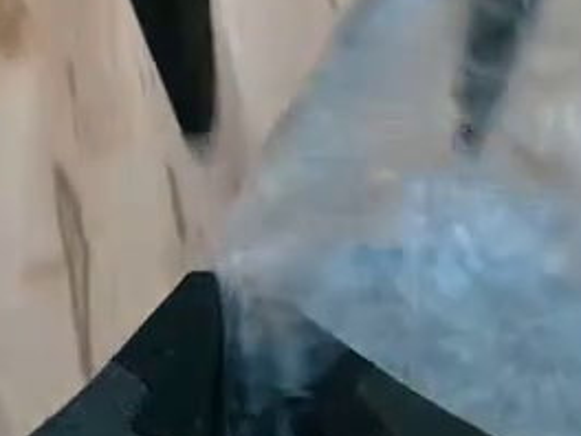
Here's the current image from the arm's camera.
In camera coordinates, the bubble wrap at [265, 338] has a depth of 3.3 inches.
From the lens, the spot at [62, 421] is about 2.4 inches away.
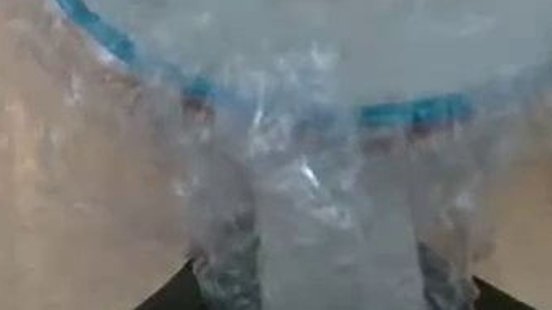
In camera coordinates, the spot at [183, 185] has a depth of 5.8 inches.
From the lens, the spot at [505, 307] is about 2.6 inches away.
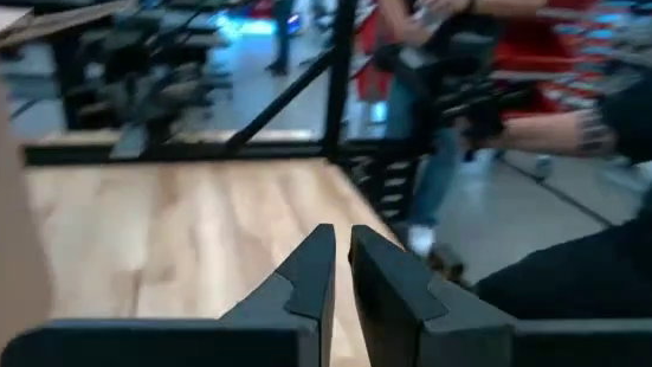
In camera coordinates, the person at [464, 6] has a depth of 40.4 inches.
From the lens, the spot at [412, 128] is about 38.2 inches away.
